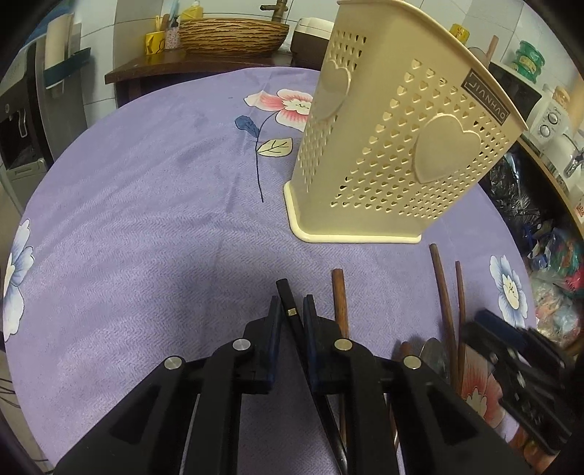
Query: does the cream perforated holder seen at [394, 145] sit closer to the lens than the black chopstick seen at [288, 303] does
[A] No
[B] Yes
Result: [B]
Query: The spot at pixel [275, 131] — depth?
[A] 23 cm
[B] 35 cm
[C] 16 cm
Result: [A]
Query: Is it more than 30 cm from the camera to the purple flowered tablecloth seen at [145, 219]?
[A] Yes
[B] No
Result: [B]
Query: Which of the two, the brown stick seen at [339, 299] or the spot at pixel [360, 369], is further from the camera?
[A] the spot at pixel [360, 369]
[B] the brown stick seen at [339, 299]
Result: [B]
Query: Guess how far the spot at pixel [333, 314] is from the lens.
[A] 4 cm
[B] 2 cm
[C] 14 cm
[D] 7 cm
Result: [C]
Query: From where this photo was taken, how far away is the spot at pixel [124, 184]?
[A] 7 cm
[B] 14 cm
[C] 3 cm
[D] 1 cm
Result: [B]
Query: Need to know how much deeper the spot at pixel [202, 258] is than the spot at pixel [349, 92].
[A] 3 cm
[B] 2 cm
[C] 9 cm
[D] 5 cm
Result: [D]
